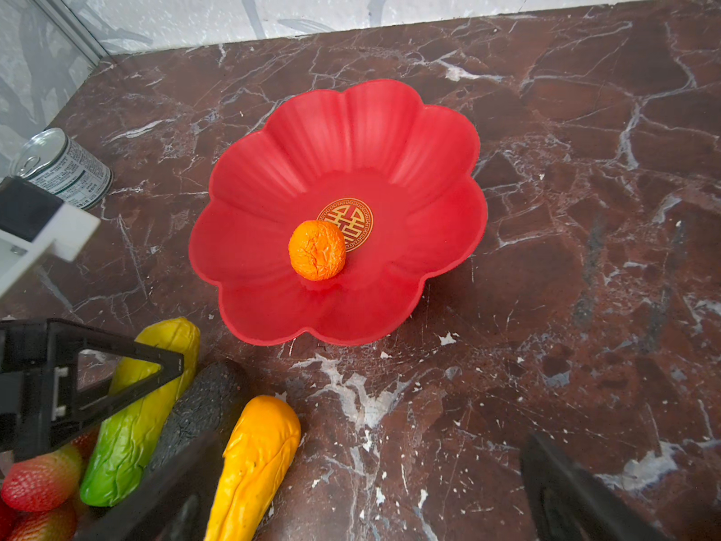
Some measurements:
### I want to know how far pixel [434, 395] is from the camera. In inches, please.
approx. 8.7 in

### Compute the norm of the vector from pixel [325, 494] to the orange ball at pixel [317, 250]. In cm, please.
approx. 16.4 cm

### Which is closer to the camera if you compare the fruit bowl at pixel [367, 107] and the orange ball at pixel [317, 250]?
the orange ball

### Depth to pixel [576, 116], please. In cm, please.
approx. 29.0 cm

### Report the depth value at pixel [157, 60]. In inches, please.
approx. 21.5 in

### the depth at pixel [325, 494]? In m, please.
approx. 0.212 m

